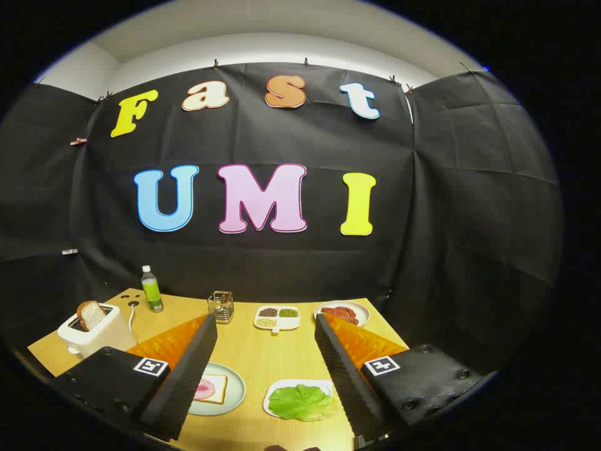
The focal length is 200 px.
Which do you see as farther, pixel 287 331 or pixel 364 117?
pixel 364 117

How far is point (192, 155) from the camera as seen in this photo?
75.2 centimetres

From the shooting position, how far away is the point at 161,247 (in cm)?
75.7

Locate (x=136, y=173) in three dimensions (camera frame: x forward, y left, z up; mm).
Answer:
(715, 763, 299)

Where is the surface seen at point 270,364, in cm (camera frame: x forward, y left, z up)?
(40.5, 6.0, -40.4)

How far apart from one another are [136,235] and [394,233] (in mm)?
1235

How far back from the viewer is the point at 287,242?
83.1 centimetres

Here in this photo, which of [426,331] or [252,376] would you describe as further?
[426,331]

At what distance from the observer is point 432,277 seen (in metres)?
0.831

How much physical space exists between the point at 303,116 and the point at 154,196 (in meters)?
0.793

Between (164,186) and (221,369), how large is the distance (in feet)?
2.716

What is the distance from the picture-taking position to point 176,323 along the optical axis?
0.536 metres

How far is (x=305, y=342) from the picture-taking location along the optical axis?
0.515m

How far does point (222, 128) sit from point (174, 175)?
1.041 feet

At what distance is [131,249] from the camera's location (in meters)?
0.736

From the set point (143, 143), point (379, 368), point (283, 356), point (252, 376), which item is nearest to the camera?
point (379, 368)

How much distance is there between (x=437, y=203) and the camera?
0.856m

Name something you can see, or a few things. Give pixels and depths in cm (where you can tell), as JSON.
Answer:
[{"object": "green-labelled bottle", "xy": [152, 290], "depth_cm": 57.7}, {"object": "pale round plate", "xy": [233, 391]}, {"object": "small glass holder", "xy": [221, 306]}, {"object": "white tray", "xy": [277, 390]}, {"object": "white toaster", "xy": [97, 334]}, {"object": "leafy greens", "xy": [300, 402]}]
